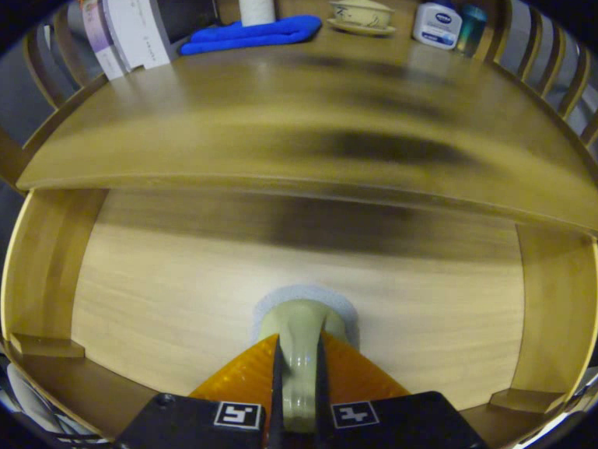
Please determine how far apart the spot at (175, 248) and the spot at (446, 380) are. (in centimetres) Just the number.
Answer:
28.4
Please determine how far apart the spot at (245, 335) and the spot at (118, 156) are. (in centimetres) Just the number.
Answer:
17.1
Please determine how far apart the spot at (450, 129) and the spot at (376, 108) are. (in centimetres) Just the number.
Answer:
4.6
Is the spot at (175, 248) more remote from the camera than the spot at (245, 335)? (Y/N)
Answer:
Y
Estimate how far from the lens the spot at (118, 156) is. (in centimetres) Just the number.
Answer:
11.3
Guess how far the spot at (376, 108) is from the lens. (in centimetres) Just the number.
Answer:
12.2
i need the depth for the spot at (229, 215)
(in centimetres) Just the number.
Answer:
22.3
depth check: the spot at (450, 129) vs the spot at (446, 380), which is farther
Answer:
spot at (446, 380)
